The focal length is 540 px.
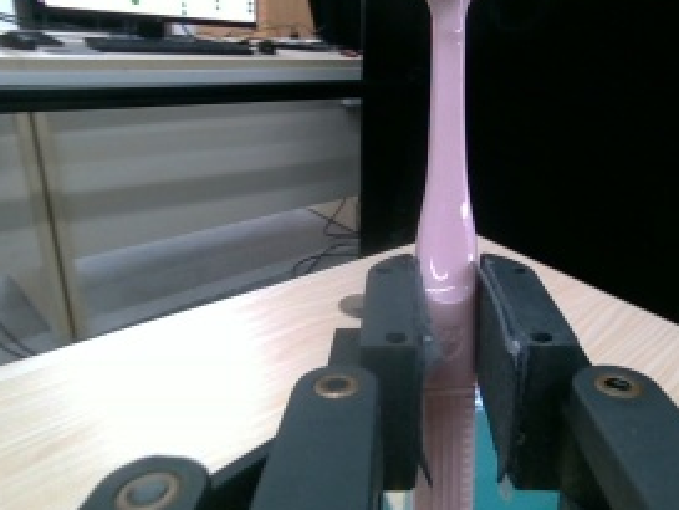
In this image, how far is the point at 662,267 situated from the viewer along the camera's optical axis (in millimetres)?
1101

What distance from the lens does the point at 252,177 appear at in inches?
66.73

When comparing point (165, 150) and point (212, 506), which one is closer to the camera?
point (212, 506)

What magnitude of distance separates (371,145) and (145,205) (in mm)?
633

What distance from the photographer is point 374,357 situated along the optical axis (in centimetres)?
7.4

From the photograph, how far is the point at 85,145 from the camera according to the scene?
1373 millimetres

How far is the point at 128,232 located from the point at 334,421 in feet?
5.12

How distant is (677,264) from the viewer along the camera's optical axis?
3.513ft

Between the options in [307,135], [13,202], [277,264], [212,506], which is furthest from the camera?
[277,264]

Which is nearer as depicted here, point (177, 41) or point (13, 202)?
point (13, 202)

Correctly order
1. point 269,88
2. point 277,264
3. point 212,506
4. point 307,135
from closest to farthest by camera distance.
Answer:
point 212,506 → point 269,88 → point 307,135 → point 277,264

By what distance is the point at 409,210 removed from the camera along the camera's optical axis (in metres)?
1.53

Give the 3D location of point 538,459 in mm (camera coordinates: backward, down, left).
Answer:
(-75, 29, -29)

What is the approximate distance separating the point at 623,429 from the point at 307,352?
0.41 metres

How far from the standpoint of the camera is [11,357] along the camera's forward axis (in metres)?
1.39

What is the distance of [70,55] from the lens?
4.207 ft

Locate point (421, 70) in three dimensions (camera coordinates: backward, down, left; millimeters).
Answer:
(-1386, -474, -215)

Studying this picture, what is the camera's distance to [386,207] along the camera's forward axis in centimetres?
151.0

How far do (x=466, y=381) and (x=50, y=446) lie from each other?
349 mm

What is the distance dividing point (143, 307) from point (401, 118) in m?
0.94

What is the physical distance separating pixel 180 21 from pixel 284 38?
18.93 inches

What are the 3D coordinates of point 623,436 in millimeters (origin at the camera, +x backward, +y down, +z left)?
(-57, 21, -32)

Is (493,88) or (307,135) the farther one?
(307,135)
